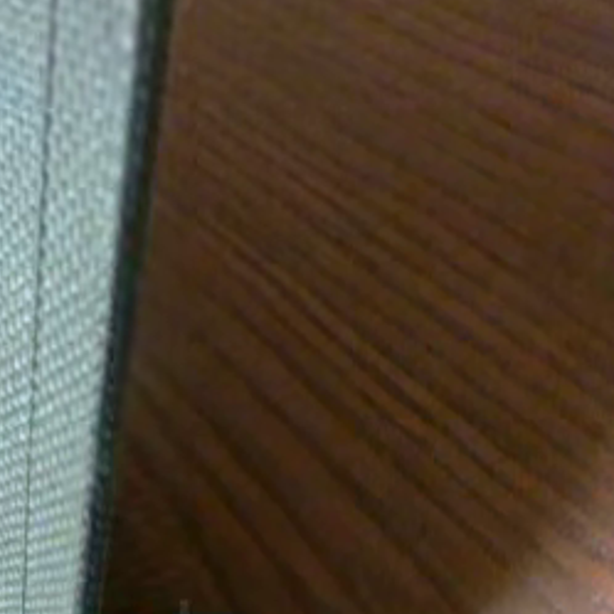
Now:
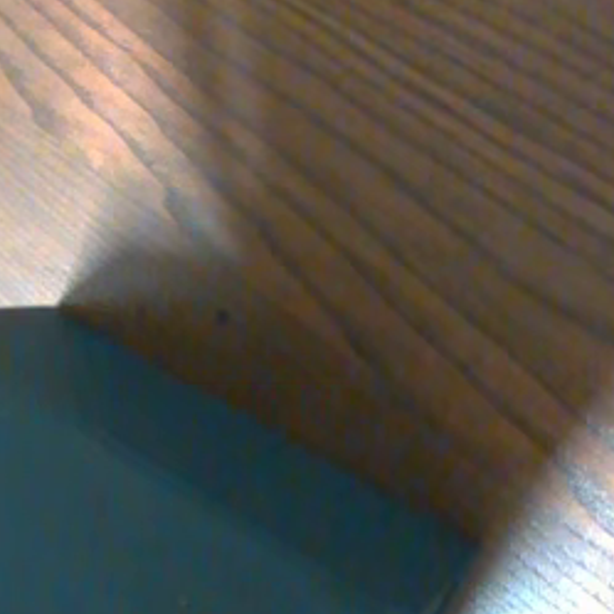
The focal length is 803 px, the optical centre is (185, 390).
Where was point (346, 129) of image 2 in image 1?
[292, 411]
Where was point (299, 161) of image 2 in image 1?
[233, 439]
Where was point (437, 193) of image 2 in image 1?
[401, 516]
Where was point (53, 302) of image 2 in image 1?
out of view
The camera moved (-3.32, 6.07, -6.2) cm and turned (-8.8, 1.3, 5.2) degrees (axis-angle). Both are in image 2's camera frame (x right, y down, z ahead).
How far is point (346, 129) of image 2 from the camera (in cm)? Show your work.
Same point in image 1: (292, 411)
Lens distortion: small
Corrected for the turn = (292, 411) rotated by (8.8, -1.3, -5.2) degrees = (270, 278)
Disparity in y = 278 − 129 = 149 px
Pixels from centre = 278 − 390 = -112 px
Depth = (focal length × move down − pixels from centre × move ahead) / disparity = (803 × 6.07 − (-112) × (-6.2)) / 149 = (4874.21 − 694.4) / 149 = 4179.81 / 149 = 28.1 cm
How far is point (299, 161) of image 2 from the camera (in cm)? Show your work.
Same point in image 1: (233, 439)
Lens distortion: small
Corrected for the turn = (233, 439) rotated by (8.8, -1.3, -5.2) degrees = (213, 312)
Disparity in y = 312 − 161 = 151 px
Pixels from centre = 312 − 390 = -78 px
Depth = (focal length × move down − pixels from centre × move ahead) / disparity = (803 × 6.07 − (-78) × (-6.2)) / 151 = (4874.21 − 483.6) / 151 = 4390.61 / 151 = 29.1 cm
